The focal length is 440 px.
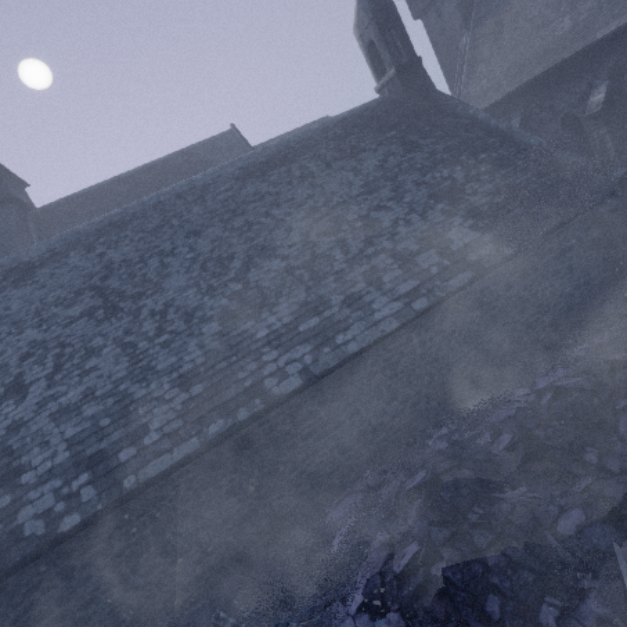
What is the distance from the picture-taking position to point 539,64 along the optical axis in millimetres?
16666

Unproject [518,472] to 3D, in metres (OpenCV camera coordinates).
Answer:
(3.69, 2.83, 7.74)

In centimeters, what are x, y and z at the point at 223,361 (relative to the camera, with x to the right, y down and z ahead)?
(-205, 110, 1073)

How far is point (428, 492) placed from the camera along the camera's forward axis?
8226 millimetres

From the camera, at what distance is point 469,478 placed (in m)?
7.91

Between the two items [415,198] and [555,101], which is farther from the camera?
[555,101]

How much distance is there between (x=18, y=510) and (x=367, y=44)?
1813 cm

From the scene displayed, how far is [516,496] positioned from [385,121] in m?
13.4

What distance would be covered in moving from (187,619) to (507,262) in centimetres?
1089

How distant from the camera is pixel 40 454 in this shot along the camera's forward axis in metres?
10.1

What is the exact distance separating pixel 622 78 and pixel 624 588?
16.4 meters

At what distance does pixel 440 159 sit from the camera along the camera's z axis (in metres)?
14.1

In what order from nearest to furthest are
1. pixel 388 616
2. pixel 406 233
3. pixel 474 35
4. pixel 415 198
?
pixel 388 616
pixel 406 233
pixel 415 198
pixel 474 35

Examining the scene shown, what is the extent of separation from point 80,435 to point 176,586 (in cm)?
373

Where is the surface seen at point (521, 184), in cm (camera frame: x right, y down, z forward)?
(639, -397, 1281)

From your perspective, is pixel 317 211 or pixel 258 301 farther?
pixel 317 211

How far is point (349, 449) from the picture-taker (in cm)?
1059

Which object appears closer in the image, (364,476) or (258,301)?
(364,476)

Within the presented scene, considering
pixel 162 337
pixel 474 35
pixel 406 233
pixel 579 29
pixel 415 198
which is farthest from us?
pixel 474 35

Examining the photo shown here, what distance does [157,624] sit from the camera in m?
9.74

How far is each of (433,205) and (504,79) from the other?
1079 centimetres

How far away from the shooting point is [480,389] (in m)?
10.7

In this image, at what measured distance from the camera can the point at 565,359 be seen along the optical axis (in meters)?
10.2
